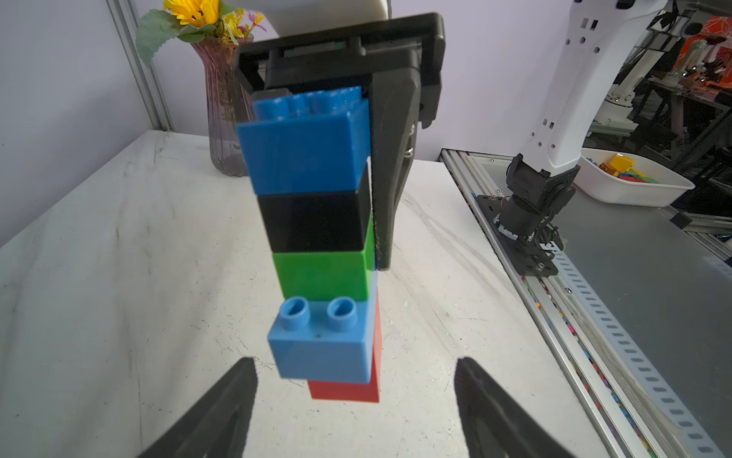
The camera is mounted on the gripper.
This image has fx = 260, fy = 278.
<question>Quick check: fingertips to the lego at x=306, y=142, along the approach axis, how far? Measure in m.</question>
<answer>0.011</answer>
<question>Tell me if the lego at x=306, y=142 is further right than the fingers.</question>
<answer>No</answer>
